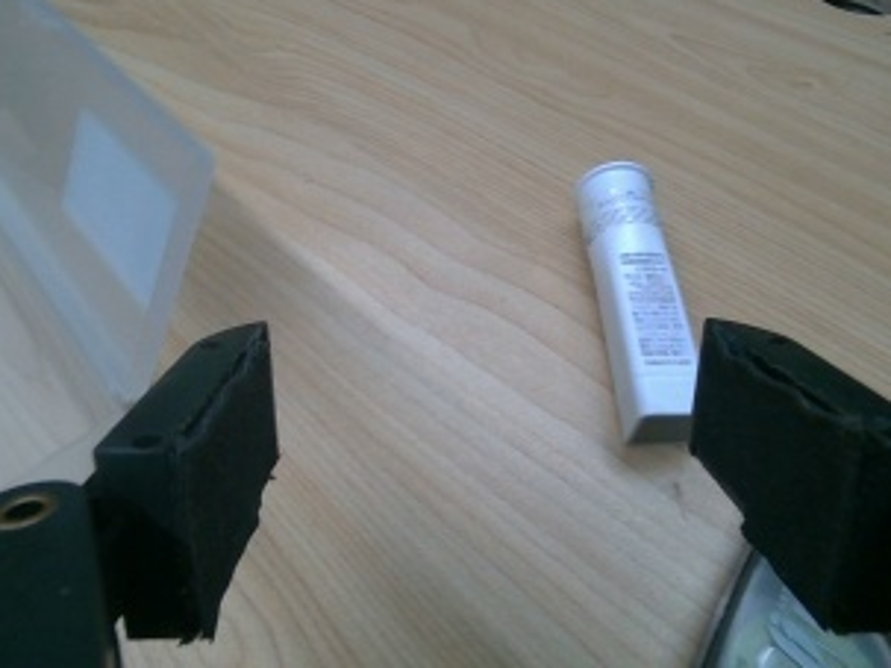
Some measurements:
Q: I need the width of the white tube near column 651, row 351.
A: about 2.2 centimeters
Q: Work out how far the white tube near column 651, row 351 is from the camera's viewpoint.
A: about 16.9 centimeters
